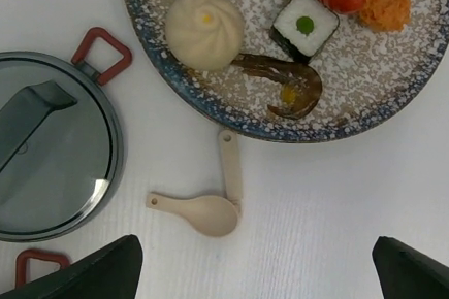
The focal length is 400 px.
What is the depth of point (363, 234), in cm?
35.3
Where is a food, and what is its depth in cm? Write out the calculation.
Location: (203, 22)
Opposite edges: (165, 29), (244, 29)
Size in pixels = 244 - 165 = 79 px
Real size ≈ 5.8 cm
Depth = focal length * real size / size in pixels = 400 * 5.8 / 79 = 29.4 cm
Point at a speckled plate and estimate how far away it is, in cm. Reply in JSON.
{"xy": [373, 73], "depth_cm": 34.1}
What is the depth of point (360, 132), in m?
0.329
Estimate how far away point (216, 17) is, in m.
0.289
